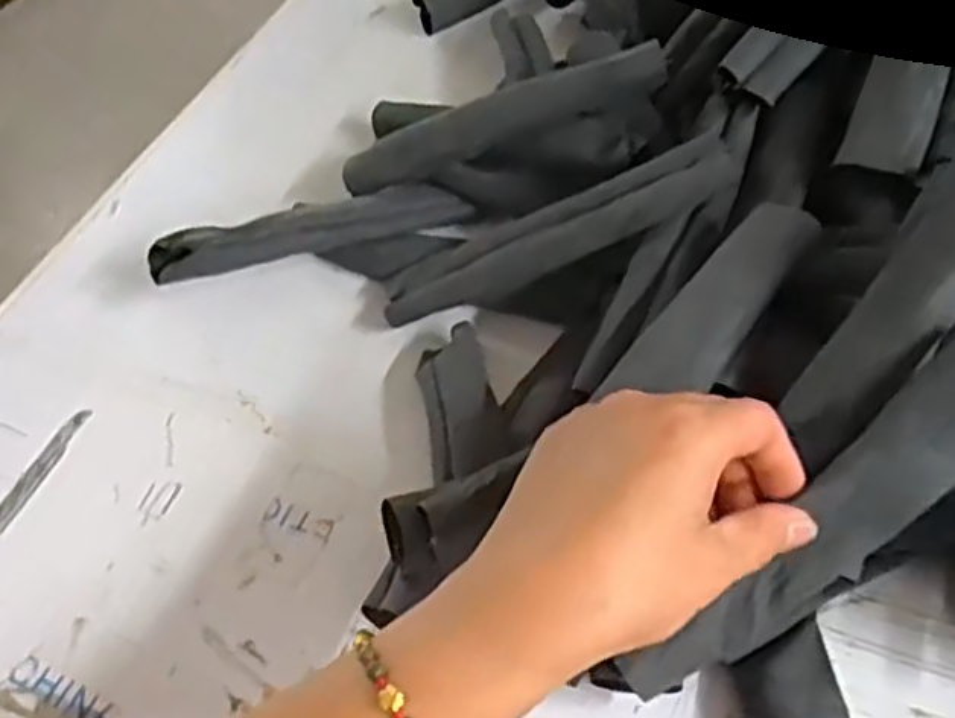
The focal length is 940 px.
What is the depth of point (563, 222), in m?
0.460
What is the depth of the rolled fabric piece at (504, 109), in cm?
51.2
